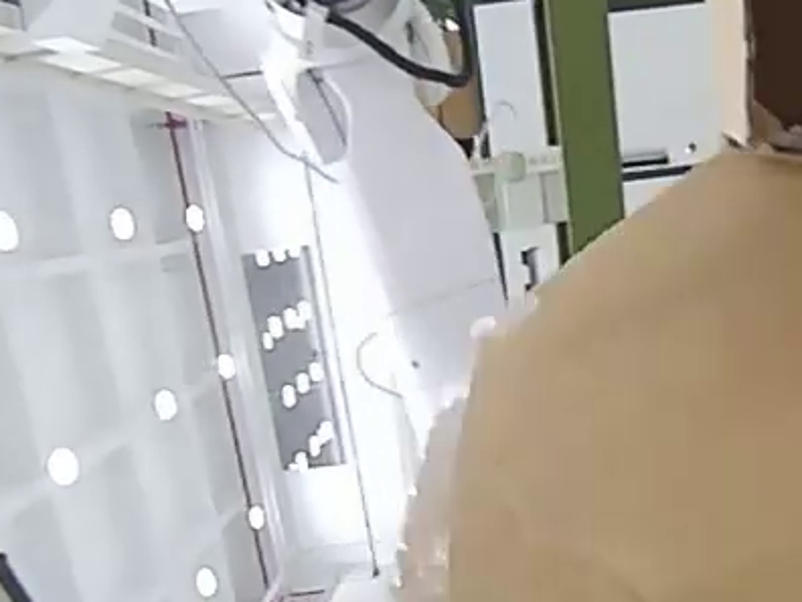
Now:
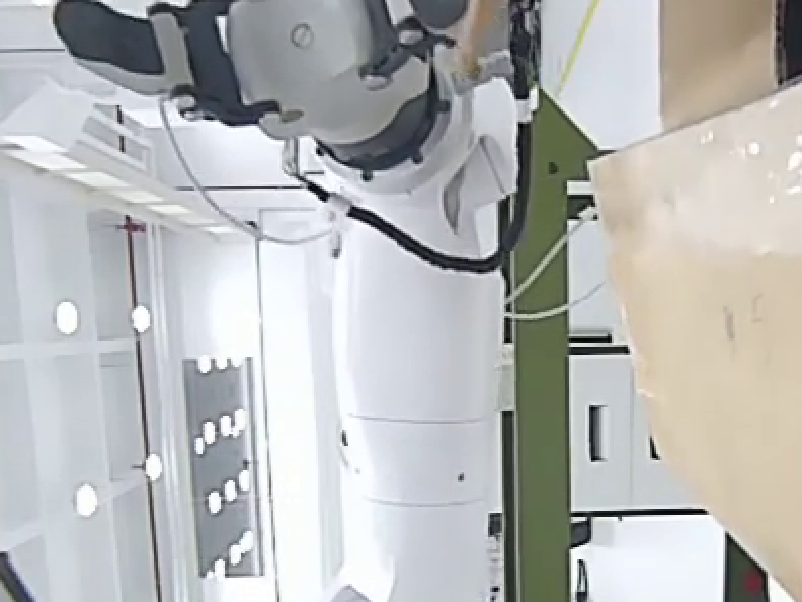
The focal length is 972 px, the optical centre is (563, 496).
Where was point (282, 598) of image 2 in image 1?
[365, 485]
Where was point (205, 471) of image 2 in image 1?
[276, 365]
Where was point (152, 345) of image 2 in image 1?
[210, 243]
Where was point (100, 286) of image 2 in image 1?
[151, 188]
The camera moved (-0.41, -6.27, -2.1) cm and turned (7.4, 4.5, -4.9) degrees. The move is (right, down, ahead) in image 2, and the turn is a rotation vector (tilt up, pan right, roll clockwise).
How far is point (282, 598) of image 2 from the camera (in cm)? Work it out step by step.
In image 1: (365, 485)
Lens distortion: small
Corrected for the turn = (365, 485) rotated by (-7.4, -4.5, 4.9) degrees = (279, 591)
Parallax in y = 591 - 598 = -7 px, too small to triangulate
Depth ≈ 700.8 cm
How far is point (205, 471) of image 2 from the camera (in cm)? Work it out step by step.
In image 1: (276, 365)
Lens distortion: small
Corrected for the turn = (276, 365) rotated by (-7.4, -4.5, 4.9) degrees = (202, 462)
Parallax in y = 462 - 471 = -9 px, too small to triangulate
Depth ≈ 703.2 cm
